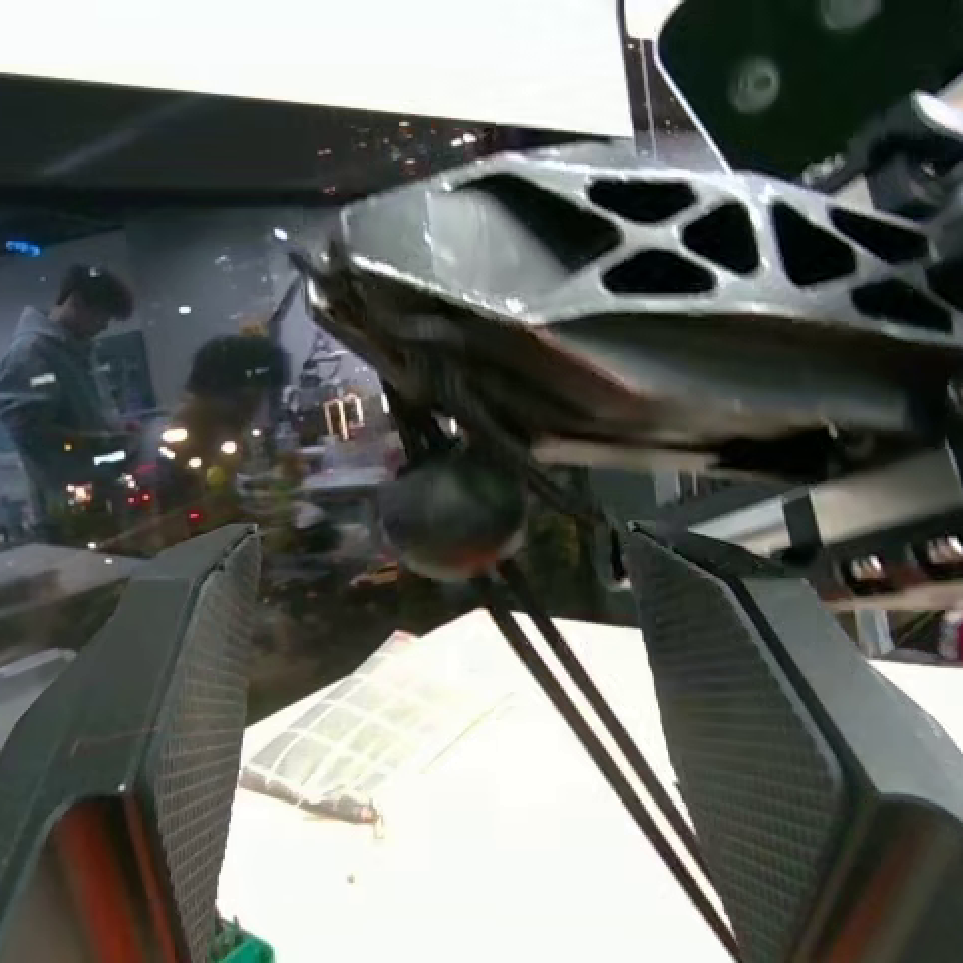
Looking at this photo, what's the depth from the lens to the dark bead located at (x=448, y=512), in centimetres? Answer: 9.4
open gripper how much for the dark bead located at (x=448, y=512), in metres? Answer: 0.017
